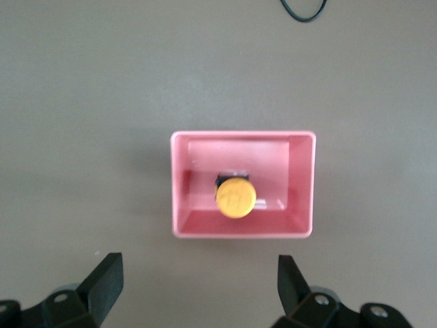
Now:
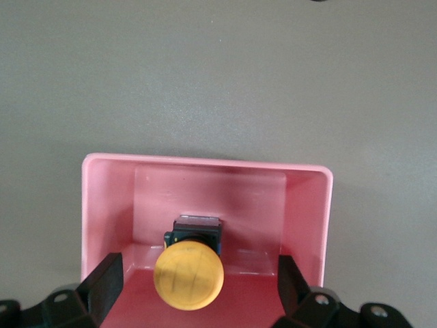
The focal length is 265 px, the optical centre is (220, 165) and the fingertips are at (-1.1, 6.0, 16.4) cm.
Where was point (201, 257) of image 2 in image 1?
[243, 185]
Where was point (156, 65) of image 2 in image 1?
[198, 72]
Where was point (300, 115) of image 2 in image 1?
[296, 100]
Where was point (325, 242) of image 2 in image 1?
[312, 179]
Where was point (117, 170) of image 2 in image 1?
[182, 143]
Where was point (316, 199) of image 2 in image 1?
[307, 153]
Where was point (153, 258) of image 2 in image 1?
[204, 201]
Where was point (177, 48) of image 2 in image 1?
[211, 60]
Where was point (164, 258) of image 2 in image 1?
[222, 188]
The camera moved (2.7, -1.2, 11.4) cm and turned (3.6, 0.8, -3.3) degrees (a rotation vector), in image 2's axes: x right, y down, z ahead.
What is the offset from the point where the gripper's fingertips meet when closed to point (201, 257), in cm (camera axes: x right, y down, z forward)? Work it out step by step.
In image 1: (243, 185)
Lens distortion: small
With the camera's turn undone = (243, 185) rotated by (-3.6, -0.8, 3.3) degrees = (238, 203)
Disparity in y = 203 - 257 = -54 px
Pixels from centre = 203 - 165 = 38 px
Depth = (focal length * move down - pixels from centre * move ahead) / disparity = (265 * (-1.2) - 38 * 11.4) / (-54) = (-318 - 433.2) / (-54) = -751.2 / (-54) = 13.9 cm
Right of the camera = (x - centre x) * depth / focal length = (201 - 220) * 13.9 / 265 = -1.0 cm
Down from the camera = (y - centre y) * depth / focal length = (257 - 165) * 13.9 / 265 = 4.8 cm
From the fingertips = (right, down, depth) - fingertips = (-1.0, 4.8, 13.9) - (-1.1, 6.0, 16.4) = (0.1, -1.2, -2.5) cm
Between the fingers? maybe
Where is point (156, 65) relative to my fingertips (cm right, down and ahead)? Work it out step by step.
In image 1: (198, 72)
Lens distortion: small
With the camera's turn undone = (198, 72) rotated by (-3.6, -0.8, 3.3) degrees = (200, 89)
Disparity in x = 200 - 156 = 44 px
Pixels from centre = 200 - 220 = -20 px
Depth = (focal length * move right - pixels from centre * move ahead) / disparity = (265 * 2.7 - (-20) * 11.4) / 44 = (715.5 - (-228)) / 44 = 943.5 / 44 = 21.4 cm
Right of the camera = (x - centre x) * depth / focal length = (156 - 220) * 21.4 / 265 = -5.2 cm
Down from the camera = (y - centre y) * depth / focal length = (65 - 165) * 21.4 / 265 = -8.1 cm
From the fingertips = (right, down, depth) - fingertips = (-5.2, -8.1, 21.4) - (-1.1, 6.0, 16.4) = (-4.1, -14.1, 5.0) cm
Between the fingers? no
